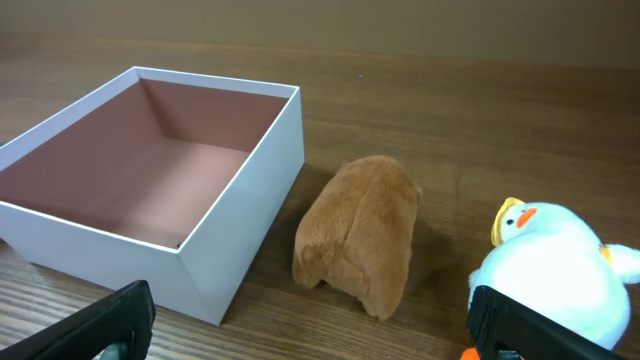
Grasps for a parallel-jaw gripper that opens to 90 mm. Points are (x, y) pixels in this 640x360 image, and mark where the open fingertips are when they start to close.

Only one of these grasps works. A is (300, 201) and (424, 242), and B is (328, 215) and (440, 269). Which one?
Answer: A

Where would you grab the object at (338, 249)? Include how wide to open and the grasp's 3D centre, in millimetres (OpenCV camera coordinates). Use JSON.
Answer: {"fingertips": [[308, 196], [419, 245]], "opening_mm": 84, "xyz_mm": [29, 27, 221]}

